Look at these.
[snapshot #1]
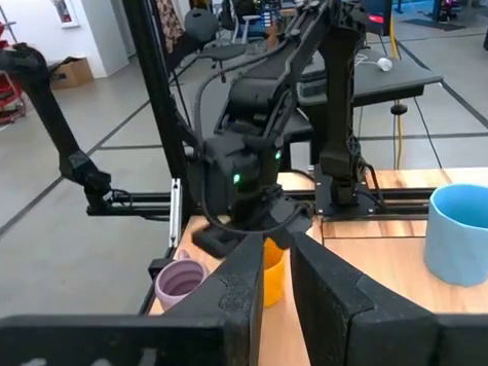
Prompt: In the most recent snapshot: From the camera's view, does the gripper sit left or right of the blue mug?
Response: left

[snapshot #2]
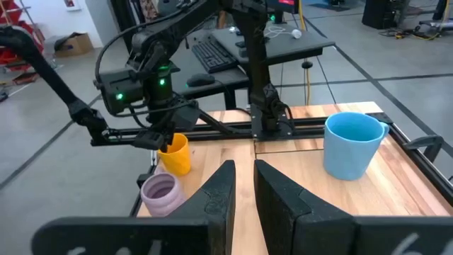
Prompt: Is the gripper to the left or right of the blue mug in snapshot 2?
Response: left

